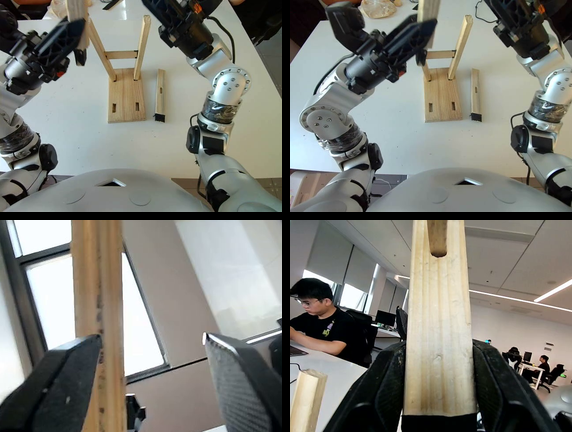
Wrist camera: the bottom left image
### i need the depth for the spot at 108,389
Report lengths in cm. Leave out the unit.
14

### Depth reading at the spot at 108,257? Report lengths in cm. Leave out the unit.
15

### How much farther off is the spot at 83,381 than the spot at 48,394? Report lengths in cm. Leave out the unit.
2

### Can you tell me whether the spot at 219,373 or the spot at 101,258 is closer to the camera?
spot at 219,373

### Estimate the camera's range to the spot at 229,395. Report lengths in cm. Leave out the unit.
7

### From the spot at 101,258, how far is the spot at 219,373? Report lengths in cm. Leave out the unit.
12

